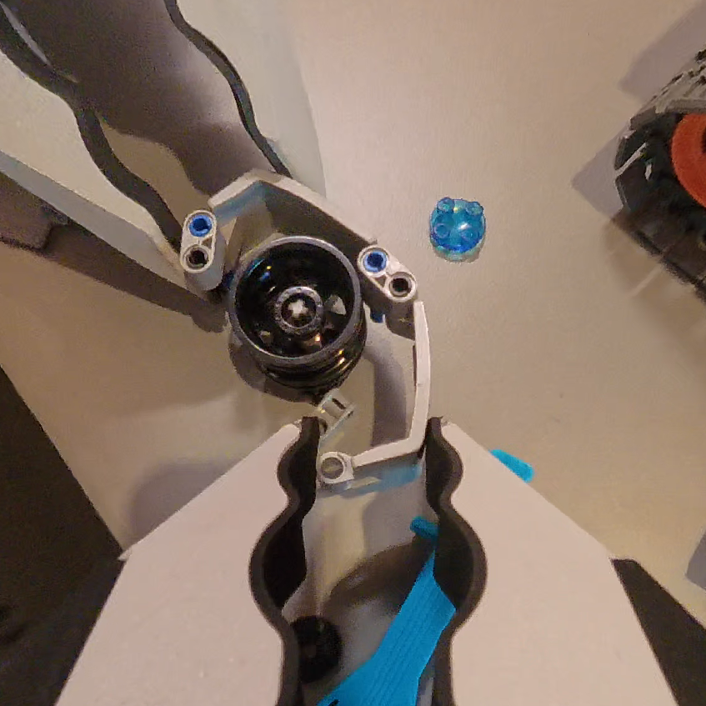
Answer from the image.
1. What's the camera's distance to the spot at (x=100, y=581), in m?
Roughly 0.085 metres from the viewpoint.
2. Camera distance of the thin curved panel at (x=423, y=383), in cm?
Roughly 13.8 centimetres.
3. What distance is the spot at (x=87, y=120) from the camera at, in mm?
About 154 millimetres from the camera.
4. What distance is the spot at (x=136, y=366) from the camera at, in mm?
Roughly 190 millimetres.
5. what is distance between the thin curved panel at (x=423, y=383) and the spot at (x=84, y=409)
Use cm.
Best guess: 10.1 centimetres.
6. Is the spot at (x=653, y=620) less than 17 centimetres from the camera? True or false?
true
